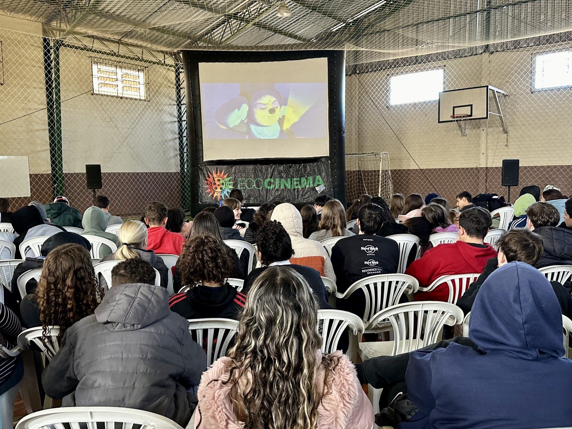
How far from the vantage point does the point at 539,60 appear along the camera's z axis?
10325mm

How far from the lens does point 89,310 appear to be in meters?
2.02

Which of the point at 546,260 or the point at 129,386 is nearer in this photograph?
the point at 129,386

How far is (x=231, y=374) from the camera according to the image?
1256 millimetres

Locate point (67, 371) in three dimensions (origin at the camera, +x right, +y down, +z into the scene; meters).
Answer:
(-0.74, 0.53, 1.64)

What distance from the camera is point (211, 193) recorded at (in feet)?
34.4

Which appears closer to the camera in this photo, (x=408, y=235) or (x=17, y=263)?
(x=17, y=263)

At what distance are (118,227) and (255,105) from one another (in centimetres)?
582

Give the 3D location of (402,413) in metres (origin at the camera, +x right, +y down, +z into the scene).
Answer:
(0.37, 0.63, 1.54)

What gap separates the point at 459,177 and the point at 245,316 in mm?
11152

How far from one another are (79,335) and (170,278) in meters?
1.67

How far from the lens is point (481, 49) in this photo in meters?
11.1

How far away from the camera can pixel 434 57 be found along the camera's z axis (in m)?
11.7

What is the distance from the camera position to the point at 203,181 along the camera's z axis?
34.3 ft

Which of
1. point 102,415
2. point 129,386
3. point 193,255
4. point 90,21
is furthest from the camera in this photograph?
point 90,21

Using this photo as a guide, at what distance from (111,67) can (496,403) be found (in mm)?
11023

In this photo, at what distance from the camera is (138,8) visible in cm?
894

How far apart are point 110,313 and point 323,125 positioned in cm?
901

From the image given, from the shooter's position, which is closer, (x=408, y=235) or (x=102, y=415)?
(x=102, y=415)

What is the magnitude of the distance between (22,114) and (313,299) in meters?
9.58

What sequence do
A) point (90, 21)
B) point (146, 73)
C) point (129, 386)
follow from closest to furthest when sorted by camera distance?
point (129, 386), point (90, 21), point (146, 73)

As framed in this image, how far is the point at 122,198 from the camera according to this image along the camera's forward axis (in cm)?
1095

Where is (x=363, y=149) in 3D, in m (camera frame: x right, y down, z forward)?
(2.06, -1.73, 13.15)
